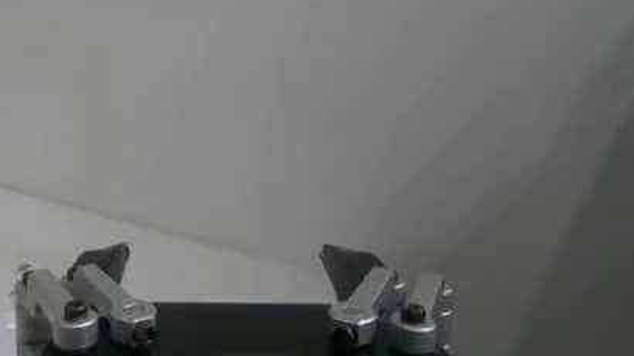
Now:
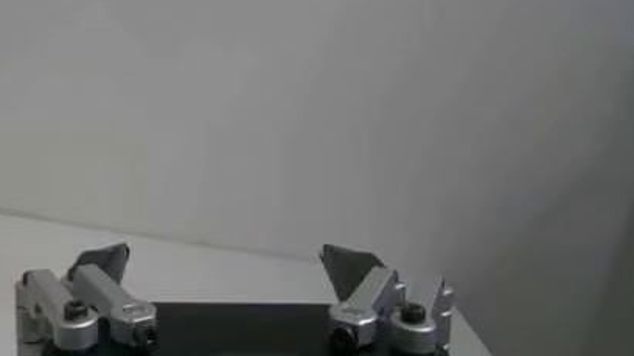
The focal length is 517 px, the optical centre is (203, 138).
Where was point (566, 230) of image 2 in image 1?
[504, 243]
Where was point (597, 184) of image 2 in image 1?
[541, 198]
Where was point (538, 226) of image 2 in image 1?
[477, 235]
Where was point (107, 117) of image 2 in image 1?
[41, 75]
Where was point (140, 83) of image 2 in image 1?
[78, 41]
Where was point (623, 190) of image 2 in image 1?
[566, 207]
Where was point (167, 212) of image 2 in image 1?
[95, 182]
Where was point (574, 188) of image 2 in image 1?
[517, 200]
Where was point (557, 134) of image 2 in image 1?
[506, 141]
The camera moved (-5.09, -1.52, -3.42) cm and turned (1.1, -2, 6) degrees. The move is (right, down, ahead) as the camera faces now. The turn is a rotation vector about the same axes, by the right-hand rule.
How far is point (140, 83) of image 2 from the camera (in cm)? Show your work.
Match in image 1: (78, 41)
Lens distortion: small
Corrected for the turn = (78, 41) rotated by (-1.1, 2, -6) degrees = (88, 64)
Shift in x = 88 - 140 = -52 px
Pixels from centre = 88 - 203 = -115 px
Depth = (focal length × move right - pixels from centre × move ahead) / shift = (517 × (-5.09) - (-115) × (-3.42)) / (-52) = (-2631.53 - 393.3) / (-52) = -3024.83 / (-52) = 58.2 cm
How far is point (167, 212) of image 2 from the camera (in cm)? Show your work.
Match in image 1: (95, 182)
Lens distortion: small
Corrected for the turn = (95, 182) rotated by (-1.1, 2, -6) degrees = (119, 202)
Shift in x = 119 - 167 = -48 px
Pixels from centre = 119 - 203 = -84 px
Depth = (focal length × move right - pixels from centre × move ahead) / shift = (517 × (-5.09) - (-84) × (-3.42)) / (-48) = (-2631.53 - 287.28) / (-48) = -2918.81 / (-48) = 60.8 cm
